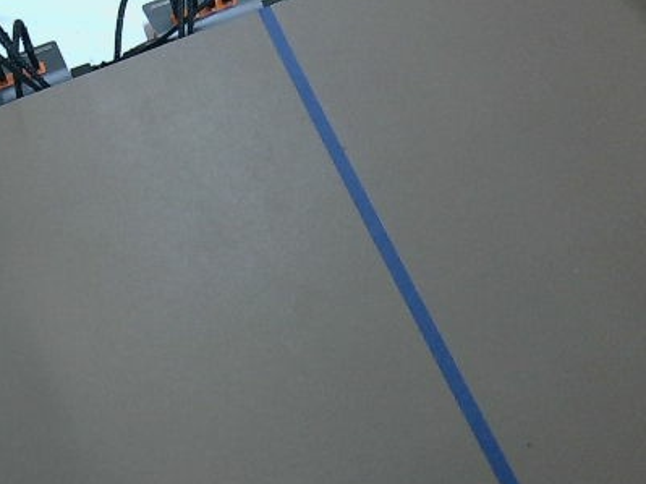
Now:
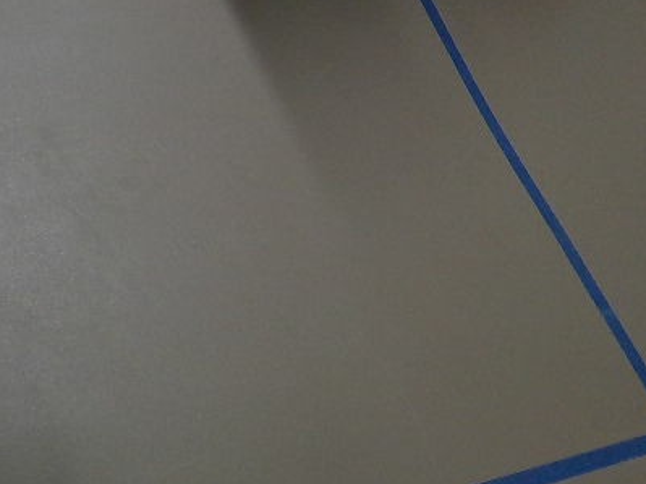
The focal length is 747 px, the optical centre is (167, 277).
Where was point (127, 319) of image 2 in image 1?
[594, 280]
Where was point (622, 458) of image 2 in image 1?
out of view
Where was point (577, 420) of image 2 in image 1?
out of view
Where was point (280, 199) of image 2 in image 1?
out of view
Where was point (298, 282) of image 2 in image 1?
out of view
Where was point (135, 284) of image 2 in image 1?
[591, 248]
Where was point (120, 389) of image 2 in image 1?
[609, 341]
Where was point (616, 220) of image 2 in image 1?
out of view
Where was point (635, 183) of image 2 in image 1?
out of view
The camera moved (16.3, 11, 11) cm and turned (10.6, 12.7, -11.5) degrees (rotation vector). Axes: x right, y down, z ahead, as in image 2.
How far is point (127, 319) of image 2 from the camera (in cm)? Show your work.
In image 1: (594, 280)
Lens distortion: small
With the camera's turn undone = (594, 280) rotated by (-10.6, -12.7, 11.5) degrees = (383, 477)
Shift in x = 383 - 127 = 256 px
Pixels from centre = 383 - 167 = 216 px
Depth = (focal length * move right - pixels from centre * move ahead) / shift = (747 * 16.3 - 216 * 11) / 256 = (12176.1 - 2376) / 256 = 9800.1 / 256 = 38.3 cm
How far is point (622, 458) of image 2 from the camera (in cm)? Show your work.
In image 1: out of view, so can't triangulate
Estimated depth ≈ 40.3 cm
